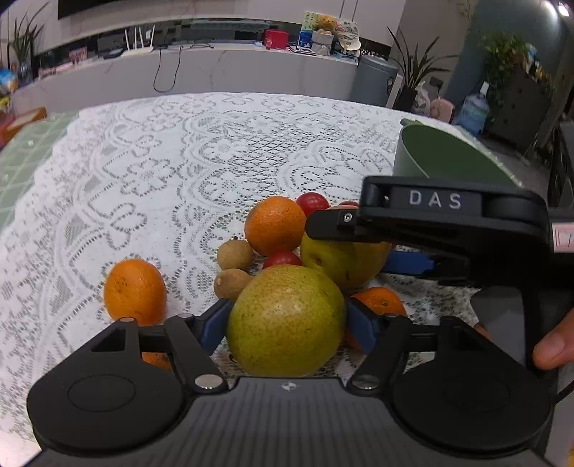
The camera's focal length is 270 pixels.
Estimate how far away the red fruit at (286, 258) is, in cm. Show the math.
Real size ≈ 2.4 cm
Opposite edges: (265, 260), (299, 258)
Size in the image = √((299 − 265)² + (260 − 258)²) = 34 px
Distance = focal length × real size / size in the image = 270 × 2.4 / 34 = 19.1 cm
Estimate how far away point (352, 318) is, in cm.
12.6
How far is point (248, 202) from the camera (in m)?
0.254
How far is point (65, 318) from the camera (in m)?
0.144
